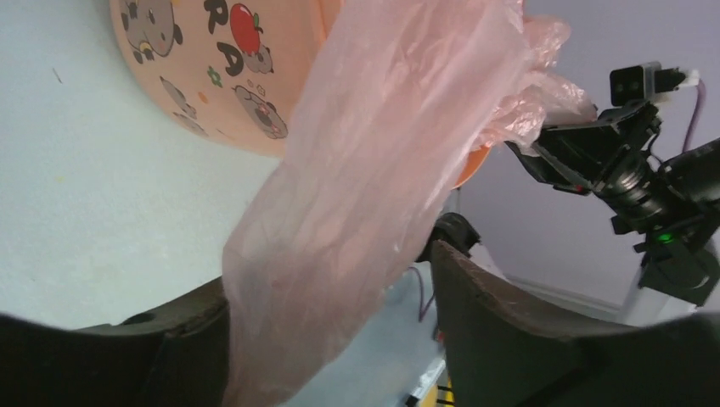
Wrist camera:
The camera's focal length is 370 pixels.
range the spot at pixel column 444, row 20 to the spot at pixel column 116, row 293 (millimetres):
343
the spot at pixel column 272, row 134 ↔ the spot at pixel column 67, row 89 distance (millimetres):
173
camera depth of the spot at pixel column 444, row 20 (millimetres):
104
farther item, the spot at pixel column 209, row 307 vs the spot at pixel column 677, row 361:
spot at pixel column 209, row 307
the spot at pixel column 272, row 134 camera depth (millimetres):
220
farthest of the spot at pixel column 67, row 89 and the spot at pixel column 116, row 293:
spot at pixel column 116, row 293
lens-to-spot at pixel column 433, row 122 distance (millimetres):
108
